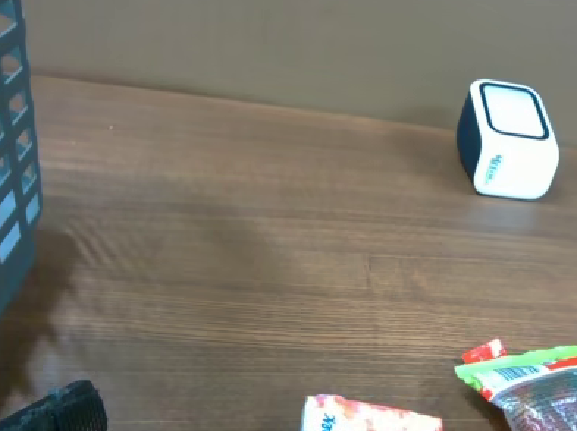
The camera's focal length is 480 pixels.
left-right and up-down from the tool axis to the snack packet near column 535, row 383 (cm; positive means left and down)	-10.9, 12.7
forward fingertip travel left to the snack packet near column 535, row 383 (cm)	14.1
